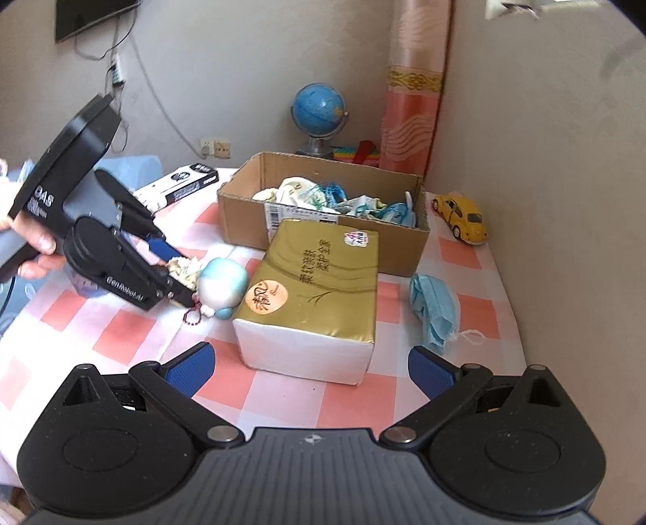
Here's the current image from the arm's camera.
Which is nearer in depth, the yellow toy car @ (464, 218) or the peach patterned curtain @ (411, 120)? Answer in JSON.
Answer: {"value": "yellow toy car"}
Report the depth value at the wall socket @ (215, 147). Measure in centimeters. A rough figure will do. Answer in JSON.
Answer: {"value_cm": 132}
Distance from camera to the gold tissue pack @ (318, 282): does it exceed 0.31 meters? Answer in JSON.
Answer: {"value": false}
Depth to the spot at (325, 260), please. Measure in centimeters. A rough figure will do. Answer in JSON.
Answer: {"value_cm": 24}
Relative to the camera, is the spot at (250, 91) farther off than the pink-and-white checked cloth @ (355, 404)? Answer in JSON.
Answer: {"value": true}
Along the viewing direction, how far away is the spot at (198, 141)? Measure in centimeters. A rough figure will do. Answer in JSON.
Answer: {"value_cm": 131}
